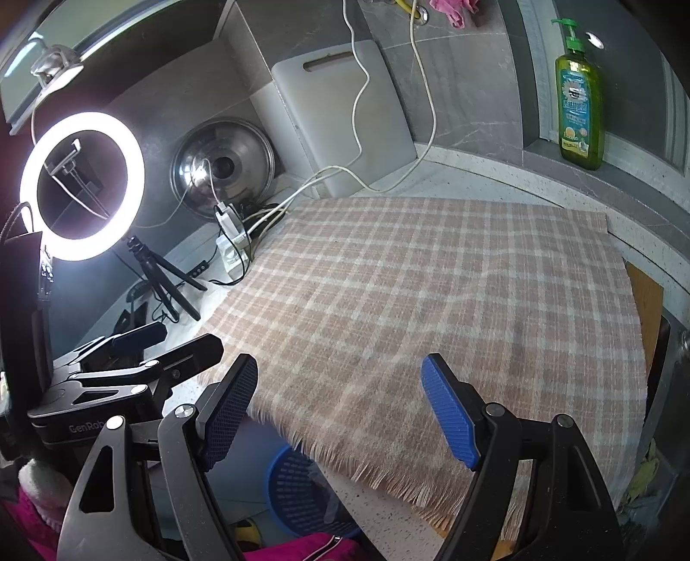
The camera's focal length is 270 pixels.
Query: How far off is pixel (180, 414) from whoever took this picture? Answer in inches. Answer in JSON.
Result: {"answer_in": 2.7}
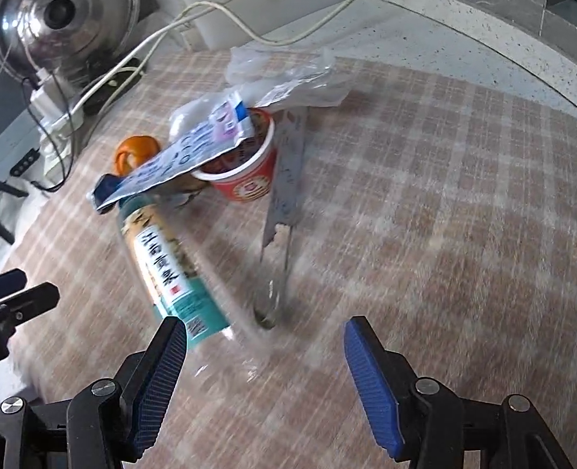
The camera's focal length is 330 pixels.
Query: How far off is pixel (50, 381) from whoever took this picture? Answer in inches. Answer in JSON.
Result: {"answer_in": 8.7}
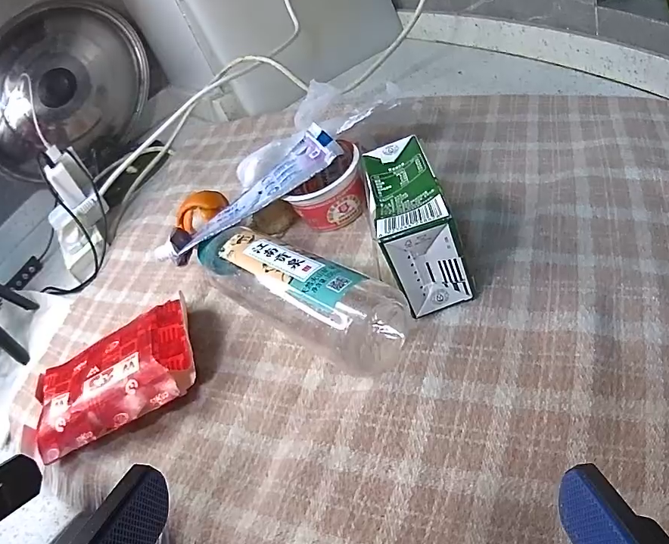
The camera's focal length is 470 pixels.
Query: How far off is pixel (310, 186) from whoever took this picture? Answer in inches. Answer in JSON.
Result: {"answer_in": 14.0}
